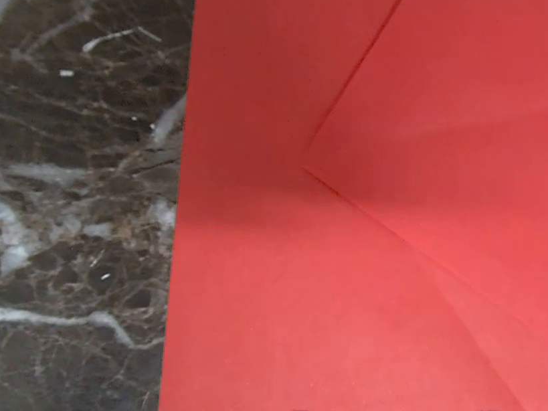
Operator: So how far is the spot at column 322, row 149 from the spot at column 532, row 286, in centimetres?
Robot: ~8.3 centimetres
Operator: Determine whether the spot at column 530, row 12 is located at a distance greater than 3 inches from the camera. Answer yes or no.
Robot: Yes
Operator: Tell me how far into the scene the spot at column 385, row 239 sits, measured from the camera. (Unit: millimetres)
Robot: ~140 millimetres
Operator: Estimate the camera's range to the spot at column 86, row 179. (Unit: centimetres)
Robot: ~14.6 centimetres
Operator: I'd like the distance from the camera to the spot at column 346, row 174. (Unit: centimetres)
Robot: ~13.7 centimetres
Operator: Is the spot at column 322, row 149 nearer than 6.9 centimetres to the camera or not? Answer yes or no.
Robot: No
